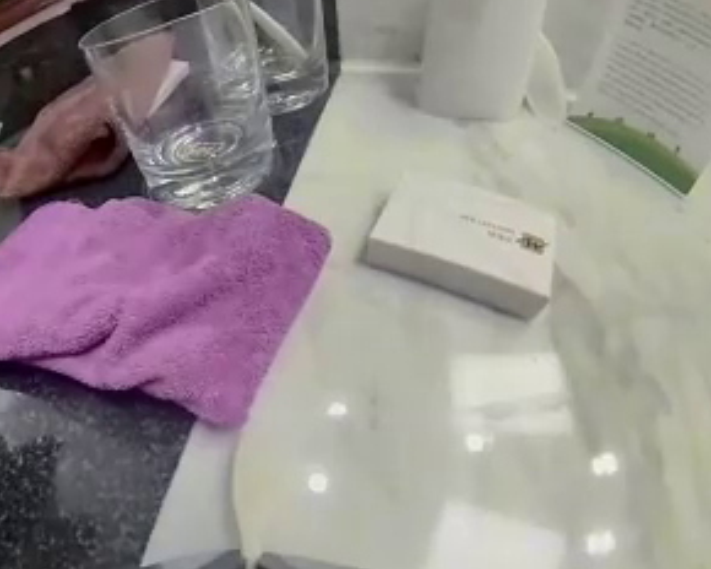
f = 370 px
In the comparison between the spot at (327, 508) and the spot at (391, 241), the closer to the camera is the spot at (327, 508).
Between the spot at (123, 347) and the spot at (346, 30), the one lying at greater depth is the spot at (346, 30).
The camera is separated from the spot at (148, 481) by 9.9 cm.
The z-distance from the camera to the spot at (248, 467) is 10.6 cm.
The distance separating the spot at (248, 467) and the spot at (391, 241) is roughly 10.0 cm.
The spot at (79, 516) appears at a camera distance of 8.8 cm.
